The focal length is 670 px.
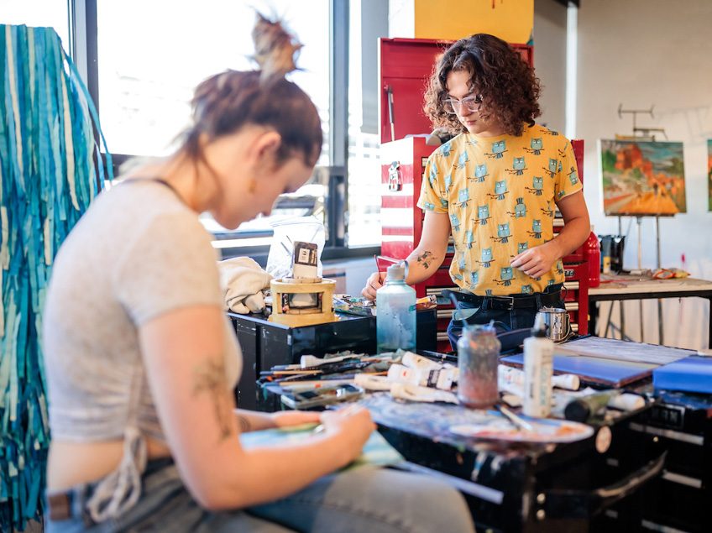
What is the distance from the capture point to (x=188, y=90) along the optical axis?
313 centimetres

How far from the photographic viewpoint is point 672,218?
4.86 m

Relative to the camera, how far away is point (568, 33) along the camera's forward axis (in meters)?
5.23

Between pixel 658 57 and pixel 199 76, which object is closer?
pixel 199 76

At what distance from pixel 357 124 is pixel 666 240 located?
248 centimetres

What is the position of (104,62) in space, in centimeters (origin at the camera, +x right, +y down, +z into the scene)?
(-105, -85, 280)

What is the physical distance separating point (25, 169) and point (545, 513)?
142 centimetres

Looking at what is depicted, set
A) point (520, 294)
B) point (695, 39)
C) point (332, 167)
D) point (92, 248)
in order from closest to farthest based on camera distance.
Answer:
point (92, 248)
point (520, 294)
point (332, 167)
point (695, 39)

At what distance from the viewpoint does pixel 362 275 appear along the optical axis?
3.92 meters

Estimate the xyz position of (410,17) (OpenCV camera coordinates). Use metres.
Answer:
(0.25, -1.17, 3.17)

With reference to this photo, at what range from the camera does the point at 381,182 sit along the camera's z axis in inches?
123

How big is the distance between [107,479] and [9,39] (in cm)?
125

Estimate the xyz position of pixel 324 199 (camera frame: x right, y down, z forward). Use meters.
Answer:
(-0.18, -0.39, 3.90)

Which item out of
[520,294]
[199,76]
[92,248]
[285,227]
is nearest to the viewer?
[92,248]

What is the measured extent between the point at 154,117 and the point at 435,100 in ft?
4.59

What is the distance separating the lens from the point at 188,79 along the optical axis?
3.17 meters

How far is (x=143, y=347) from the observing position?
0.79m

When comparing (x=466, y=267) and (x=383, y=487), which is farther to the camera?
(x=466, y=267)

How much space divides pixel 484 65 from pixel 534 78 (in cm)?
23

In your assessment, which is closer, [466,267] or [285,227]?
[466,267]

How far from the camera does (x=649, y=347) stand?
5.59ft

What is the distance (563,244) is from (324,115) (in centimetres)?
224

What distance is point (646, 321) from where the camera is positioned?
5023 millimetres
